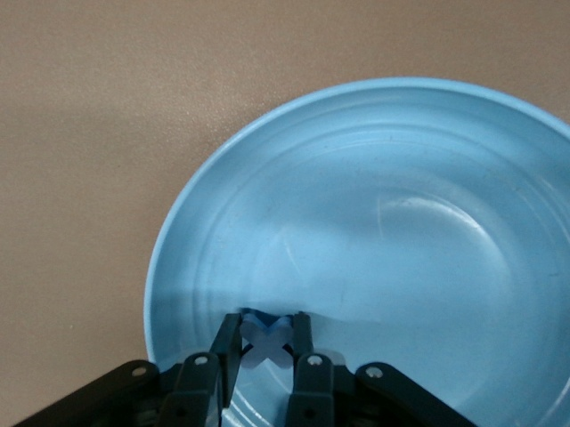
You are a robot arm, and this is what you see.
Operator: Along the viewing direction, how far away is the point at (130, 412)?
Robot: From the lens, the point at (130, 412) is about 10.4 centimeters away.
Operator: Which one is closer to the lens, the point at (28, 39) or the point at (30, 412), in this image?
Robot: In the depth comparison of the point at (28, 39) and the point at (30, 412), the closer one is the point at (28, 39).
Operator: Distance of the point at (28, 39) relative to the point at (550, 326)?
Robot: Measured point to point, the point at (550, 326) and the point at (28, 39) are 26.4 centimeters apart.
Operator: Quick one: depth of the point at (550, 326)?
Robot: The depth at the point at (550, 326) is 14.6 centimeters.
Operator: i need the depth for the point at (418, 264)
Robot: Looking through the camera, the point at (418, 264) is about 15.1 centimeters away.
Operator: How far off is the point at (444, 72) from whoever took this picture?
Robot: The picture puts the point at (444, 72) at a depth of 14.0 centimeters.
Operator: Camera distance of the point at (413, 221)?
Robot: The z-distance from the camera to the point at (413, 221) is 14.8 centimeters.
